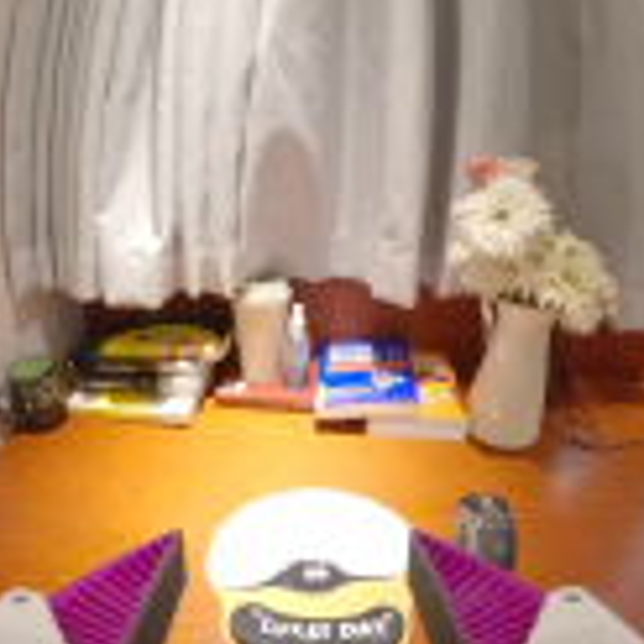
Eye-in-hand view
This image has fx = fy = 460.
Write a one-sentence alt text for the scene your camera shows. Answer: A wooden desk in front of a pale curtain holds books, a vase of flowers, a wristwatch and other small items.
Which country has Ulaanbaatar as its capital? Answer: Mongolia
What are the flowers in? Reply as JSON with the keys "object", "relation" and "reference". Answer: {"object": "flowers", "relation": "in", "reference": "vase"}
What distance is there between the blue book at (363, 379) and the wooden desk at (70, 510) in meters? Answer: 0.455
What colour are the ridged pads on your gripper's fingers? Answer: Purple
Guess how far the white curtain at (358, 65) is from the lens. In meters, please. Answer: 0.635
